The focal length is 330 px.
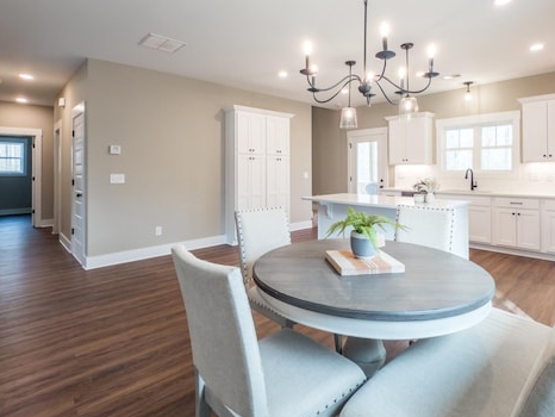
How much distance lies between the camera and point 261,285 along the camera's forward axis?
1450 millimetres

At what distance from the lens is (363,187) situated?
7.34 metres

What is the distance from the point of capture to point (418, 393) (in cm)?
110

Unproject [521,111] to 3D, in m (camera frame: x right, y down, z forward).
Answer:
(3.75, -1.49, 4.65)

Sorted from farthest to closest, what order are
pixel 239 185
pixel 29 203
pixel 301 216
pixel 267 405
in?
1. pixel 29 203
2. pixel 301 216
3. pixel 239 185
4. pixel 267 405

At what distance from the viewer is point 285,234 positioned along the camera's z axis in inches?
104

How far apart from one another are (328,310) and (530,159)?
16.2 feet

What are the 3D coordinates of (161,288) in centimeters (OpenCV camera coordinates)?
(-120, 83, 369)

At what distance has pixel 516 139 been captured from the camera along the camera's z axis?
4771 millimetres

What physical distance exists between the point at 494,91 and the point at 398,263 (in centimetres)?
498

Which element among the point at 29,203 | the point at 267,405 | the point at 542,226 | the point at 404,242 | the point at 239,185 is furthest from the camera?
the point at 29,203

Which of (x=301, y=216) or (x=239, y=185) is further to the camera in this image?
(x=301, y=216)

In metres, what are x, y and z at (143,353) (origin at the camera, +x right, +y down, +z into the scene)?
(-0.90, 0.98, 2.46)

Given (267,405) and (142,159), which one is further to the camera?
(142,159)

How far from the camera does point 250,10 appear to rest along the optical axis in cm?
292

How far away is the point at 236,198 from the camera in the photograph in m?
5.44

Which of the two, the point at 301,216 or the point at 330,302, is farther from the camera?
the point at 301,216

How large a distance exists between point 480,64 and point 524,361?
4244 mm

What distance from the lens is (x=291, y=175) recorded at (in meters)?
6.60

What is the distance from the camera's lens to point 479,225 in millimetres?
4804

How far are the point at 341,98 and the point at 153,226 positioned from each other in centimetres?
411

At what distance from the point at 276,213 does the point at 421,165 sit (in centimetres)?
436

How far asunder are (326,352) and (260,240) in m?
1.17
